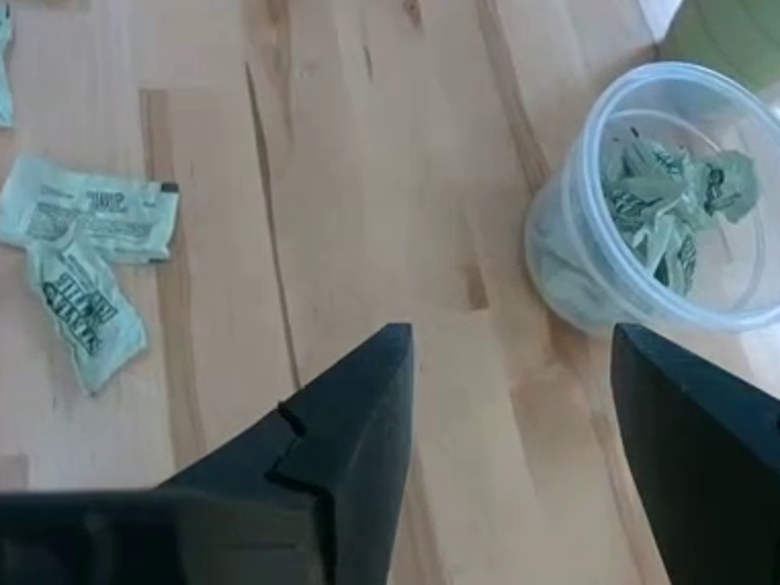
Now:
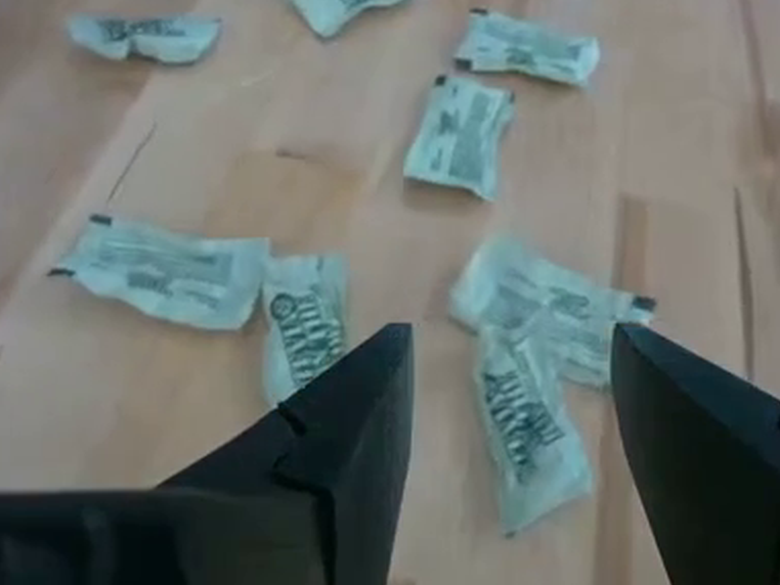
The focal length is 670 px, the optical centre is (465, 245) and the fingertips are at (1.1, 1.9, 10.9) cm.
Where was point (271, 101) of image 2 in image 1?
out of view
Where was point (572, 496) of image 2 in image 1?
[133, 352]
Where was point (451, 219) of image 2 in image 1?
out of view
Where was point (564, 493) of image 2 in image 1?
[125, 353]
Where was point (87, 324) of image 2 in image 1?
out of view
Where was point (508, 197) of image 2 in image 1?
[27, 117]
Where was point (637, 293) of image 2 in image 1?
[165, 179]
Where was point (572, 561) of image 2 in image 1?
[151, 396]
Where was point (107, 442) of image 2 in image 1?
out of view
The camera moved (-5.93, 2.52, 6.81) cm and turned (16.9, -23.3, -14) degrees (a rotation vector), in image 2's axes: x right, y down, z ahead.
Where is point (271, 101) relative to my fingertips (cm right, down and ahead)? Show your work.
Match in image 1: out of view, so can't triangulate
Depth ≈ 24.5 cm
Right of the camera = (x - centre x) * depth / focal length = (271 - 465) * 24.5 / 670 = -7.1 cm
Down from the camera = (y - centre y) * depth / focal length = (101 - 245) * 24.5 / 670 = -5.3 cm
Offset = (right, down, depth) - fingertips = (-7.1, -5.3, 24.5) - (1.1, 1.9, 10.9) = (-8.2, -7.2, 13.6) cm
Between the fingers? no
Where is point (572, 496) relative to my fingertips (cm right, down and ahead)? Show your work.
Match in image 1: (133, 352)
Lens distortion: small
With the camera's turn undone = (133, 352) rotated by (-16.9, 23.3, 14) degrees = (378, 495)
Shift in x = 378 - 572 = -194 px
Pixels from centre = 378 - 465 = -87 px
Depth = (focal length * move right - pixels from centre * move ahead) / shift = (670 * (-5.93) - (-87) * 6.81) / (-194) = (-3973.1 - (-592.47)) / (-194) = -3380.63 / (-194) = 17.4 cm
Right of the camera = (x - centre x) * depth / focal length = (572 - 465) * 17.4 / 670 = 2.8 cm
Down from the camera = (y - centre y) * depth / focal length = (496 - 245) * 17.4 / 670 = 6.5 cm
Offset = (right, down, depth) - fingertips = (2.8, 6.5, 17.4) - (1.1, 1.9, 10.9) = (1.7, 4.6, 6.5) cm
Between the fingers? no
